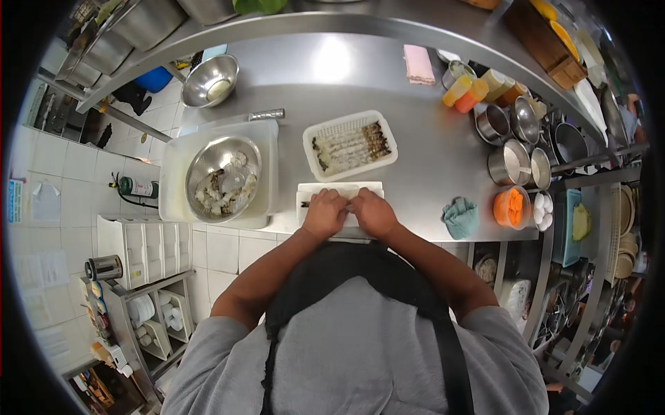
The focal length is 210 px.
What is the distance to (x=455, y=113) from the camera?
650 millimetres

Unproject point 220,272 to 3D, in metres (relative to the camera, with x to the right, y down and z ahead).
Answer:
(-0.849, 0.532, 1.413)

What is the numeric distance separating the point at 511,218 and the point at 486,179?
17.0cm

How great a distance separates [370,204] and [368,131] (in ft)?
0.733

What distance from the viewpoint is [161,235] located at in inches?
40.87

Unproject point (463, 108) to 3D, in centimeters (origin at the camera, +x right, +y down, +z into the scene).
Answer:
(46.3, -33.0, 58.6)

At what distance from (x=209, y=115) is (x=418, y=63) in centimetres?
77.2

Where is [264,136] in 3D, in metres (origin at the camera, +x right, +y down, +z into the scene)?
(-0.194, -0.193, 0.580)

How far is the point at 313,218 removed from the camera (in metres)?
0.497

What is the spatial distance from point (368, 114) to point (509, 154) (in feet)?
1.718

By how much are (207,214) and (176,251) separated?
42.82 inches

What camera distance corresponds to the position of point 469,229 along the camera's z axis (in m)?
0.544

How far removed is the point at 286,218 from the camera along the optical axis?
2.031 feet

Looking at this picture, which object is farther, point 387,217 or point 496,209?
point 496,209

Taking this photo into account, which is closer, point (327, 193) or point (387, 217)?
point (387, 217)

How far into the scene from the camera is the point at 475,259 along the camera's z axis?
1.161 metres

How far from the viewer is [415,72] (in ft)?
1.962

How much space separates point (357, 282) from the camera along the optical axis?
27.2 centimetres

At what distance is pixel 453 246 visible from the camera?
1.324 meters

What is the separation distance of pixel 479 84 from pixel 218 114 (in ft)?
2.830
